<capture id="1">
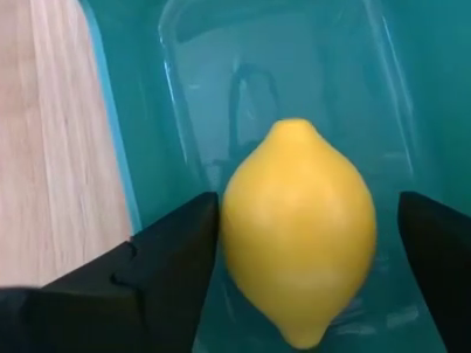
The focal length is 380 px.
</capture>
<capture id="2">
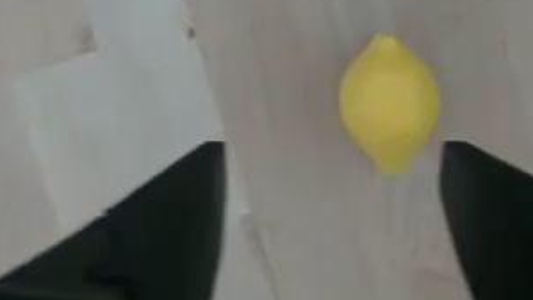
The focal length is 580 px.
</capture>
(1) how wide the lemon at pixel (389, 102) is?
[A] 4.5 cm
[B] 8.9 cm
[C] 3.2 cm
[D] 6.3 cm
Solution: A
